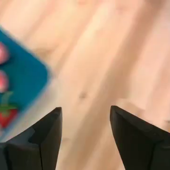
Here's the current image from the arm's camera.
Operator: How far is the teal tupperware @ (23, 71) beyond where the jaws currently end, along the gripper axis?
Robot: Roughly 13.7 cm
Operator: How far does the teal tupperware @ (23, 71) sit to either side of the jaws?
Robot: Left by 8.5 cm
